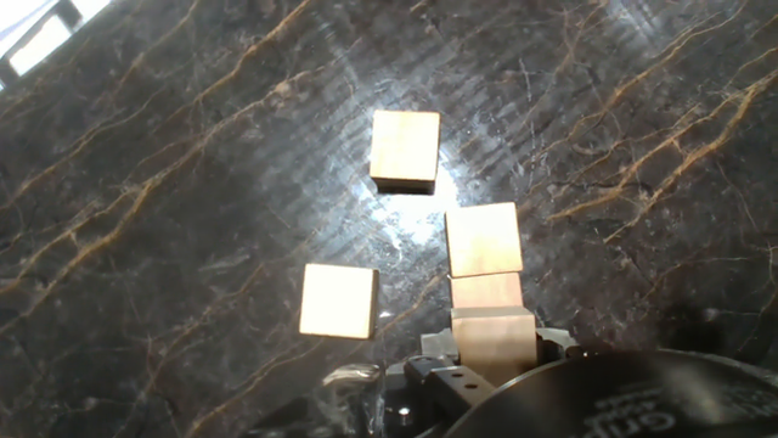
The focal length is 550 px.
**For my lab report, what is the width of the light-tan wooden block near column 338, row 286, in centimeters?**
3.0 cm.

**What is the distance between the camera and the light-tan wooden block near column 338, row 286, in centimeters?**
23.7 cm.

